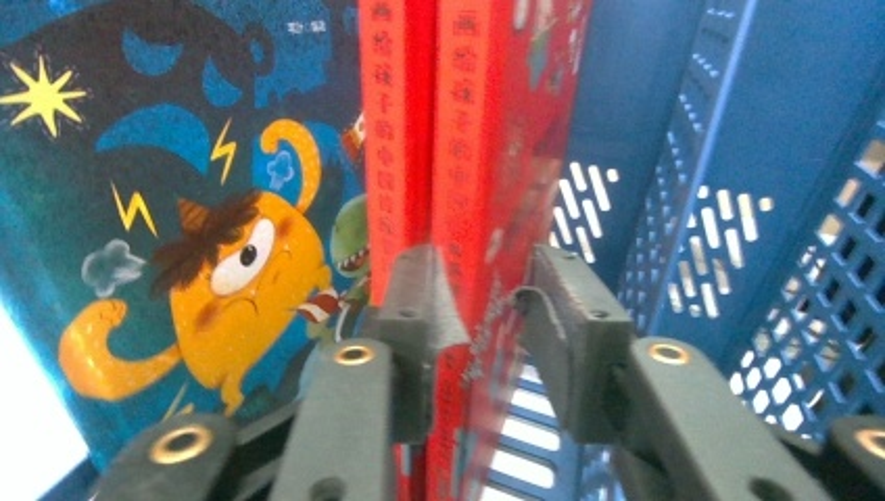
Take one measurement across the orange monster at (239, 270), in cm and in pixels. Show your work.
Physical size: about 10.8 cm
Endpoints: (126, 396), (318, 183)
Size in the image = sqrt((318 - 126)^2 + (396 - 183)^2) = 287 px
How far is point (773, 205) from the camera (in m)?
0.246
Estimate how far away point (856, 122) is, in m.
0.215
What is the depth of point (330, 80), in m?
0.198
